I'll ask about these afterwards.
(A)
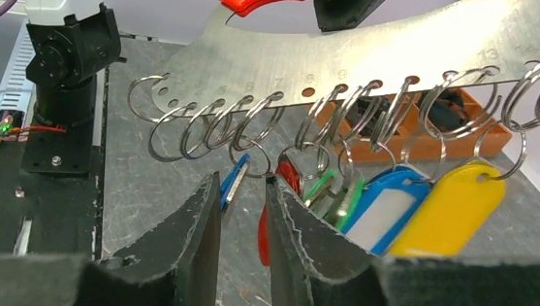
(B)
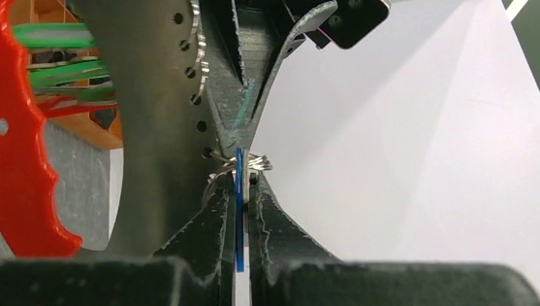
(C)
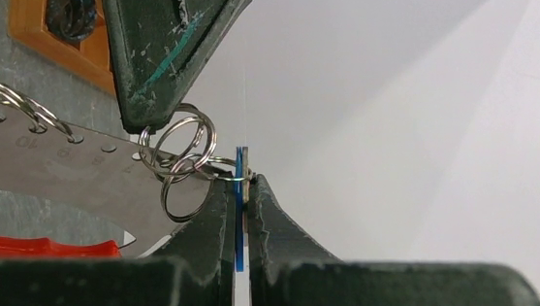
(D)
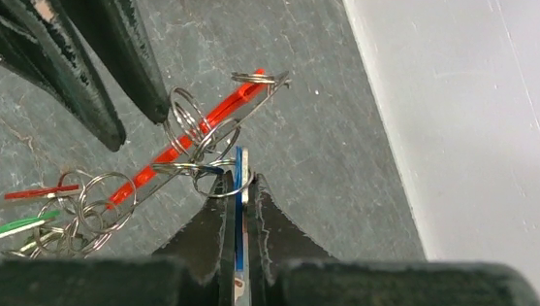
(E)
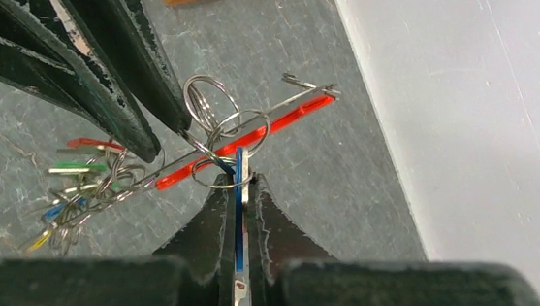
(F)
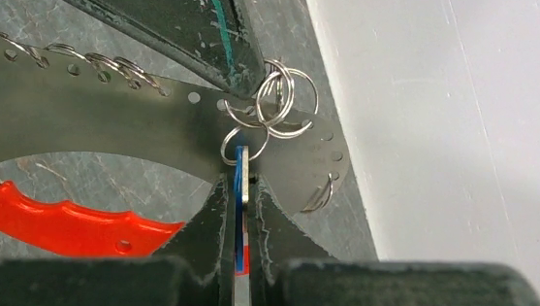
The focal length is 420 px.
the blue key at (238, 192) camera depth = 0.123 meters.
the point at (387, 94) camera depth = 0.775 meters.
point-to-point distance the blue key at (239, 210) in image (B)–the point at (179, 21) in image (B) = 0.081 meters.
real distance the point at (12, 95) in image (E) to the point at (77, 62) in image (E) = 0.380 meters.
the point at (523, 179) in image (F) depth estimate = 0.673 meters.
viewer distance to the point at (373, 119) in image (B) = 0.911 meters.
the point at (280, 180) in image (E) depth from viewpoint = 0.630 meters.
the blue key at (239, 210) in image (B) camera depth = 0.113 meters.
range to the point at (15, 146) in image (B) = 0.145 meters.
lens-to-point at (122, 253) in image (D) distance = 0.455 meters.
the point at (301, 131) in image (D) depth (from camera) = 0.660 meters.
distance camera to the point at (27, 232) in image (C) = 0.522 meters.
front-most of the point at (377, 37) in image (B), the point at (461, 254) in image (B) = The point at (461, 254) in image (B).
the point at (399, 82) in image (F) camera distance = 0.754 meters.
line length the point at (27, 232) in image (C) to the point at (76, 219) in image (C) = 0.111 meters.
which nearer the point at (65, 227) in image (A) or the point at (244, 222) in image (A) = The point at (65, 227) in image (A).
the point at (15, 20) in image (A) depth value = 0.629 meters.
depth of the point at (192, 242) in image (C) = 0.087 meters.
